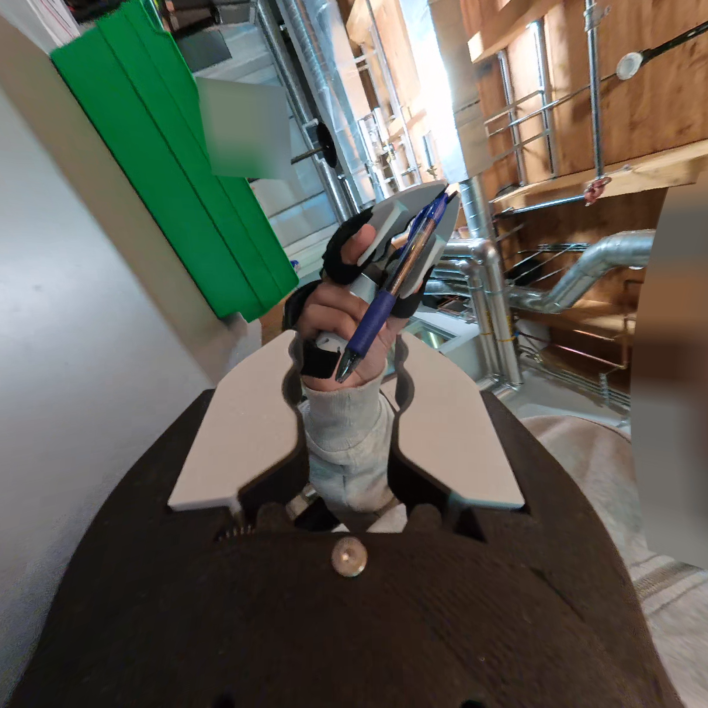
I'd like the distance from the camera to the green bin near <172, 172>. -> roughly 1.0 feet
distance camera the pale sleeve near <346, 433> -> roughly 1.0 feet
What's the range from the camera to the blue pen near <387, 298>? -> roughly 0.5 feet
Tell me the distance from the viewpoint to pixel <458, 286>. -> roughly 11.7 feet
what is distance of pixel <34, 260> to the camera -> roughly 0.4 feet
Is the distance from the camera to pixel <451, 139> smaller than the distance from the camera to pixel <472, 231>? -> yes
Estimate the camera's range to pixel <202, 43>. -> roughly 13.8 feet
